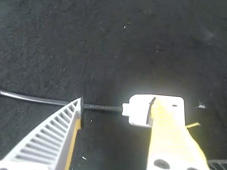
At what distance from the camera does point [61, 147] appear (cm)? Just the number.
8.5
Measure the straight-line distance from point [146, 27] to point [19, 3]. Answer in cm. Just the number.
14.3
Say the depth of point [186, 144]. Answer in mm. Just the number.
83
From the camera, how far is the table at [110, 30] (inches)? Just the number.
8.2
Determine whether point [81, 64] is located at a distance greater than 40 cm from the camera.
No
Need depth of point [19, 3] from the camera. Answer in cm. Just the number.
19.6
